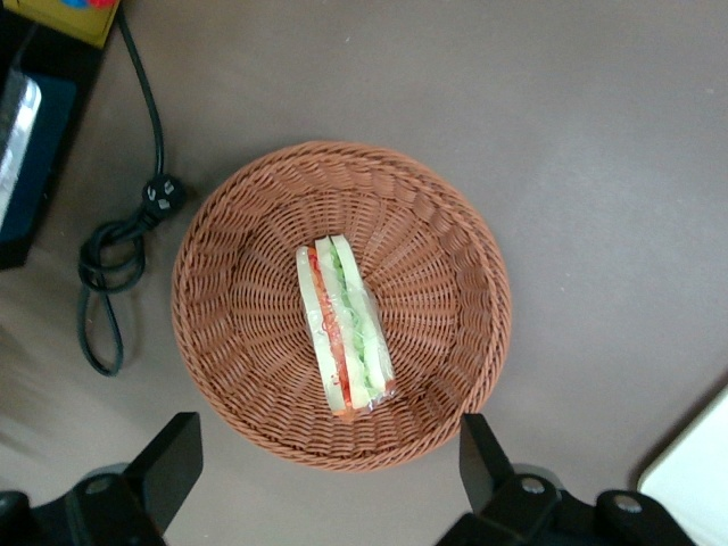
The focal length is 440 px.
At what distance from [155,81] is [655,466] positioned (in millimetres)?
598

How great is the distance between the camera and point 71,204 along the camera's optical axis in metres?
0.433

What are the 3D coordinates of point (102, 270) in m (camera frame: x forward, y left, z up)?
(0.425, 0.256, 0.009)

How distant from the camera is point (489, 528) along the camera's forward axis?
8.4cm

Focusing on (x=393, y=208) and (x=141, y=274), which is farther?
(x=141, y=274)

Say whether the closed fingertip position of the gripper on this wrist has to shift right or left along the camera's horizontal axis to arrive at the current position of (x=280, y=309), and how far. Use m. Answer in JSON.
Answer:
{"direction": "left", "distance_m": 0.070}

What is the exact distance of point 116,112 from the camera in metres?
0.408

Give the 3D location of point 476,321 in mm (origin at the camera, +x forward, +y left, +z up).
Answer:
(386, -95, -37)

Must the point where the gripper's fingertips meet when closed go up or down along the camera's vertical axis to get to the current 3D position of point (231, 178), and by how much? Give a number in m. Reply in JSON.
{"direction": "up", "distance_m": 0.134}

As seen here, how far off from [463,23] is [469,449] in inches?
13.99

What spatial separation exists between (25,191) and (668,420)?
0.622 m

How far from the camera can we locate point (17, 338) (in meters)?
0.473

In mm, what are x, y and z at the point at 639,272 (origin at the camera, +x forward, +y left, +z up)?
(396, -246, 6)

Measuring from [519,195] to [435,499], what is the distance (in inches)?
12.84

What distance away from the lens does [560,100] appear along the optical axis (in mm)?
371

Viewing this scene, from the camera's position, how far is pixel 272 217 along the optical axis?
405 mm

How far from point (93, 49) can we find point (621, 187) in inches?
18.51

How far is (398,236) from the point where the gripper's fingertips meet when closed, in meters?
0.250

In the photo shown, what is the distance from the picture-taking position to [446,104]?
380 millimetres

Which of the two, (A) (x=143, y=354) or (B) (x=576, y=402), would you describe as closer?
(B) (x=576, y=402)

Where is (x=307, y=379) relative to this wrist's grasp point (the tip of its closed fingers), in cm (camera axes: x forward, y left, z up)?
(27.3, 4.7, -4.7)

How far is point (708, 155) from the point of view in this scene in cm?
36.9

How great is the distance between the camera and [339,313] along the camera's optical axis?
0.344 m

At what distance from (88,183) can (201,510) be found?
0.375 metres

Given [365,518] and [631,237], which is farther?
[365,518]

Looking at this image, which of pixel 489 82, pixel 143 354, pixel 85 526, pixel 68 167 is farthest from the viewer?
pixel 143 354

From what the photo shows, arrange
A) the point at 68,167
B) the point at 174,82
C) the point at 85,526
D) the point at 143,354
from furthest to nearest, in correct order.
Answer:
the point at 143,354, the point at 68,167, the point at 174,82, the point at 85,526
